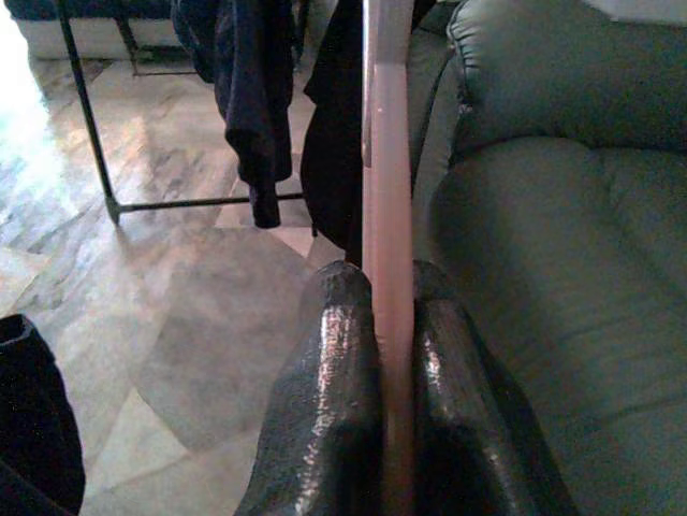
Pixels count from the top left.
[INFO] farther from lens, the point at (629, 248) or the point at (42, 169): The point at (42, 169).
[INFO] distance to the point at (156, 211) minus distance to the point at (442, 163): 14.7 inches.
[INFO] the point at (45, 167) to the point at (484, 91) dist: 41.5 inches.
[INFO] the point at (45, 167) distance from viewpoint: 42.3 inches.
[INFO] farther-by the point at (70, 198) vs the point at (484, 91): 17.7 inches.
[INFO] the point at (70, 198) to the point at (156, 211) dist: 8.1 inches.
